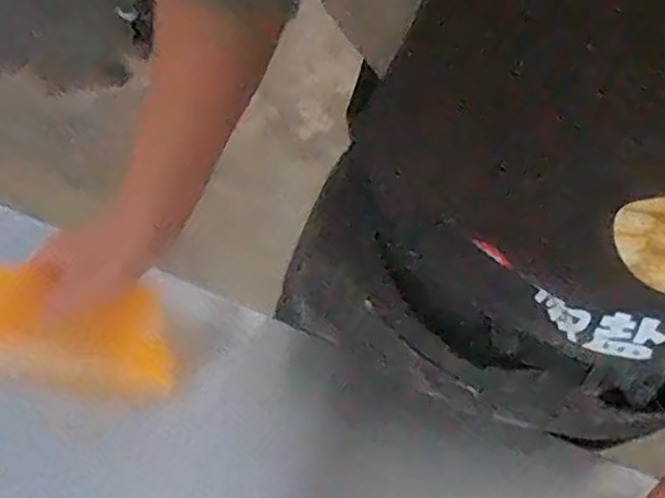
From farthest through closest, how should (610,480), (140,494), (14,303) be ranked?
(610,480)
(140,494)
(14,303)

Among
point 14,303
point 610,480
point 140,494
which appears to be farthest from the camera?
point 610,480

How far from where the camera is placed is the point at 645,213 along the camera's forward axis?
32.8 centimetres

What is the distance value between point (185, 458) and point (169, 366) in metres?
0.094

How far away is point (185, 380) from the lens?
719 mm

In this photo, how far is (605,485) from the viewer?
2.610 feet

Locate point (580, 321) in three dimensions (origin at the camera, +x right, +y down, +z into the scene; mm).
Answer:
(127, 37, 369)

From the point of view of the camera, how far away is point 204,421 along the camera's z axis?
28.42 inches

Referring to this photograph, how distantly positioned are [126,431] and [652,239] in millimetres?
520

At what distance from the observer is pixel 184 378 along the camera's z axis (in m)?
0.719

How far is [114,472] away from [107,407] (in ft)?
0.201

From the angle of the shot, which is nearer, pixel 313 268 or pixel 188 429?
pixel 313 268

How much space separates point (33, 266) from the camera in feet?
2.013

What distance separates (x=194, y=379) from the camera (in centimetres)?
72.4

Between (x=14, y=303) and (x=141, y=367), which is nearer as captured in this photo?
(x=14, y=303)

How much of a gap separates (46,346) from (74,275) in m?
0.069

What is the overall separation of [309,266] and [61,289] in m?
0.229

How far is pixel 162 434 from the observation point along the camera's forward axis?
0.696 metres

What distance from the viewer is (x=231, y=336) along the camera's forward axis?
74.6cm

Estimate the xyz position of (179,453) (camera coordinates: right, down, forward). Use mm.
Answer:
(-155, 206, 702)

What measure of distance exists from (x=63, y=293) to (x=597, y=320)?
0.468 metres

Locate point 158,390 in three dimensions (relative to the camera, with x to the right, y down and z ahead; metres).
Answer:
(-0.176, 0.143, 0.702)
